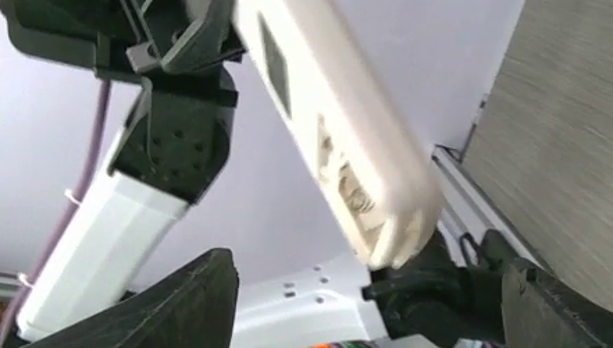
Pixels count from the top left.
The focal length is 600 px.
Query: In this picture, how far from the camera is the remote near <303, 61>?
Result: 5.4 inches
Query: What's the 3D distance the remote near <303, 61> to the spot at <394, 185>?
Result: 1.4 inches
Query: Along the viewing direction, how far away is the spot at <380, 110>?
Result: 5.1 inches
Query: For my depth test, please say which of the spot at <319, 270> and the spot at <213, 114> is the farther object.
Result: The spot at <319, 270>
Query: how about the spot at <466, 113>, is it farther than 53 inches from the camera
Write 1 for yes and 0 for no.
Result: 0
